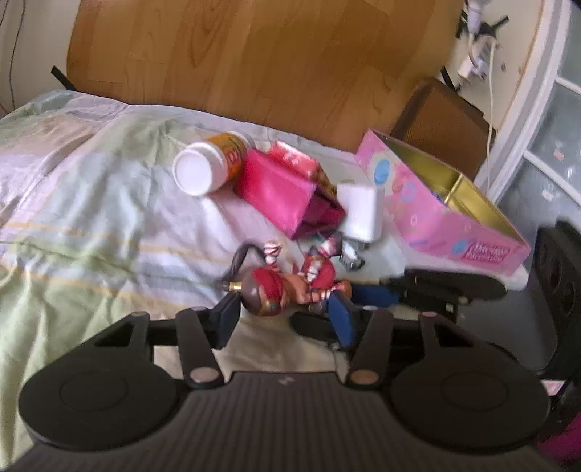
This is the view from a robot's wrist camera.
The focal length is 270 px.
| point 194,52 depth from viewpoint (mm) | 381 |
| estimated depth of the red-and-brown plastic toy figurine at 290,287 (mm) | 152 |
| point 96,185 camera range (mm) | 205 |
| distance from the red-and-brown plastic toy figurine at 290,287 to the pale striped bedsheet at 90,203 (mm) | 180 |
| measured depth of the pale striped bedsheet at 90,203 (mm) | 185 |
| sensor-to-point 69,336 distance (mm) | 110 |
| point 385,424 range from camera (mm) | 44 |
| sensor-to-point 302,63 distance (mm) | 431 |
